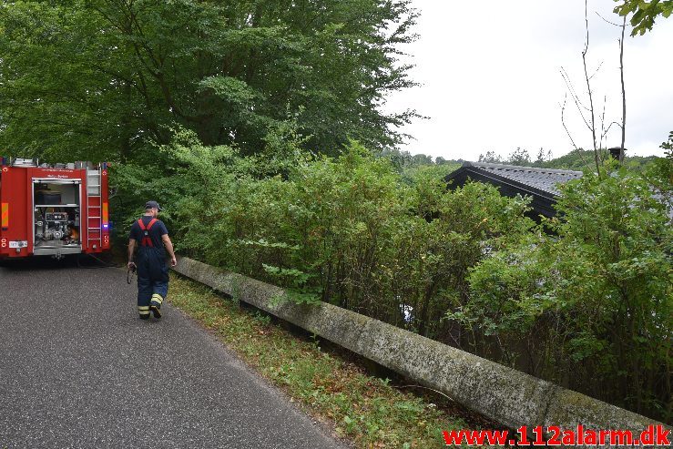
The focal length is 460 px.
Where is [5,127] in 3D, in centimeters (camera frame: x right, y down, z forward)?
(-1492, -440, 2059)

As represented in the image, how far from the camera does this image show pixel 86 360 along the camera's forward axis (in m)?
5.23

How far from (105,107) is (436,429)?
1627 cm

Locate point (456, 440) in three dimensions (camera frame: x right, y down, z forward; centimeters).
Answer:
(94, 168, 356)

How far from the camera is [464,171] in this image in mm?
10688

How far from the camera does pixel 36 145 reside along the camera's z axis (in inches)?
699

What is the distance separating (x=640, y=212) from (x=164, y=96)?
1660 cm

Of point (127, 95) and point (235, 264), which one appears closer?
point (235, 264)

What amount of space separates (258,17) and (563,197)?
15.5 meters

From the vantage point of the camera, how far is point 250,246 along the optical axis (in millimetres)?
7770

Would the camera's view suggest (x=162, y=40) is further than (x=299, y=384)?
Yes

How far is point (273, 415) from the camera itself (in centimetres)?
405

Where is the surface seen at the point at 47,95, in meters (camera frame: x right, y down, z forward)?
(-10.15, -4.55, 16.05)

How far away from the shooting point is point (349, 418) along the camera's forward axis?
3.97m

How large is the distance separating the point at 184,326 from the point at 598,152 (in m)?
5.93

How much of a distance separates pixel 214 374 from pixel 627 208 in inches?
165

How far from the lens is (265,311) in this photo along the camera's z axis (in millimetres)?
7414

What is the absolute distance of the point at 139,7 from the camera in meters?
13.9

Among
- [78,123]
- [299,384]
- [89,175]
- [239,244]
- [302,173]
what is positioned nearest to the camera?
[299,384]

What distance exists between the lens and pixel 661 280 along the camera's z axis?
281cm

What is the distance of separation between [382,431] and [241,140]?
1425 centimetres

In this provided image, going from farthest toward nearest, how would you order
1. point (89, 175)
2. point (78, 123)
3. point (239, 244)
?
1. point (78, 123)
2. point (89, 175)
3. point (239, 244)

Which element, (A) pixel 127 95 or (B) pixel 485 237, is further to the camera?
(A) pixel 127 95
